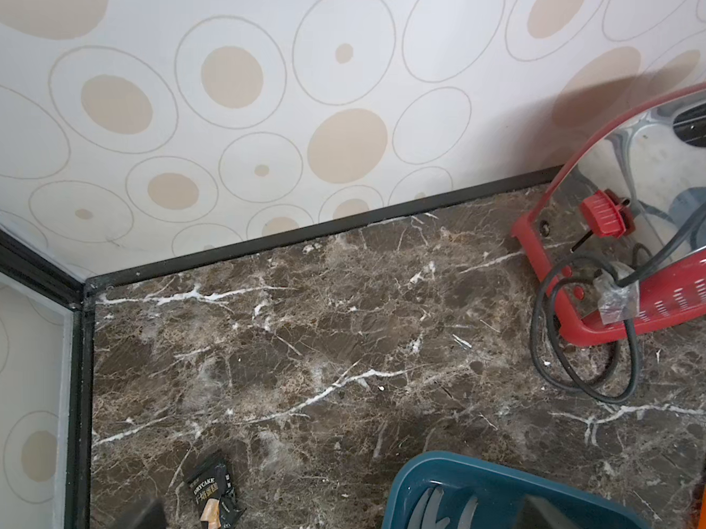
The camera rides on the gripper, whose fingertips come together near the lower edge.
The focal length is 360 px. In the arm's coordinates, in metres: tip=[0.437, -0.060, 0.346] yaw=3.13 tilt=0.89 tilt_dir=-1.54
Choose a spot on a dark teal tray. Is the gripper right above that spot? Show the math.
Dark teal tray: pixel (500, 486)
Where the gripper would land: (357, 491)
Offset right in the image ≈ 0.148 m
Offset up in the image ≈ 0.004 m
Image right, in the arm's axes = (cos(yaw), sin(yaw)) = (cos(3.13), sin(3.13)) = (-1.000, 0.012)
Image up, in the arm's axes = (-sin(yaw), cos(yaw)) = (-0.012, -1.000)
Move = offset right × image right + offset up × image up = 0.148 × (-1.000, 0.012) + 0.004 × (-0.012, -1.000) = (-0.148, -0.002) m
Target = tip + move = (0.437, -0.060) + (-0.148, -0.002) = (0.289, -0.062) m
Length of the move = √((-0.148)² + (-0.002)²) = 0.148 m
Lined up (within 0.02 m)? 0.148 ≥ 0.02, so no
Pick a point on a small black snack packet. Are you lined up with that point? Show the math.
Small black snack packet: pixel (210, 482)
Where the gripper would land: (357, 491)
Offset right in the image ≈ -0.161 m
Offset up in the image ≈ 0.009 m
Image right, in the arm's axes = (cos(yaw), sin(yaw)) = (cos(3.13), sin(3.13)) = (-1.000, 0.012)
Image up, in the arm's axes = (-sin(yaw), cos(yaw)) = (-0.012, -1.000)
Move = offset right × image right + offset up × image up = -0.161 × (-1.000, 0.012) + 0.009 × (-0.012, -1.000) = (0.161, -0.011) m
Target = tip + move = (0.437, -0.060) + (0.161, -0.011) = (0.598, -0.071) m
Length of the move = √(0.161² + (-0.011)²) = 0.161 m
Lined up (within 0.02 m)? 0.161 ≥ 0.02, so no
